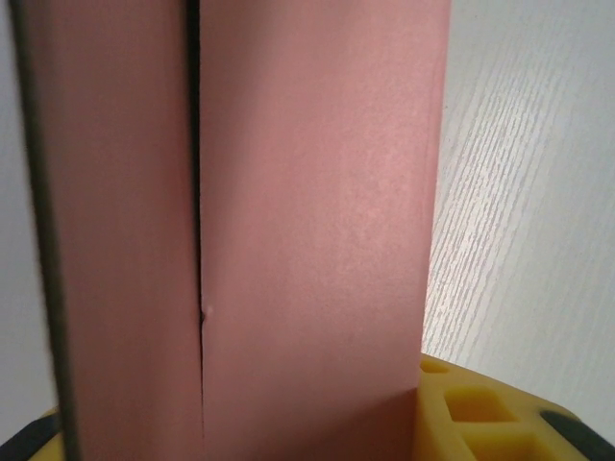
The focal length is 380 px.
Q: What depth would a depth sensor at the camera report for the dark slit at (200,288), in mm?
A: 61
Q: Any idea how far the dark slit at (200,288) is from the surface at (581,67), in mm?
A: 183
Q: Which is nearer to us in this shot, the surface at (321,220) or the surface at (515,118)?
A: surface at (321,220)
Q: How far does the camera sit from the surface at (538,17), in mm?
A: 155
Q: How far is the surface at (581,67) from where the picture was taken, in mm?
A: 158
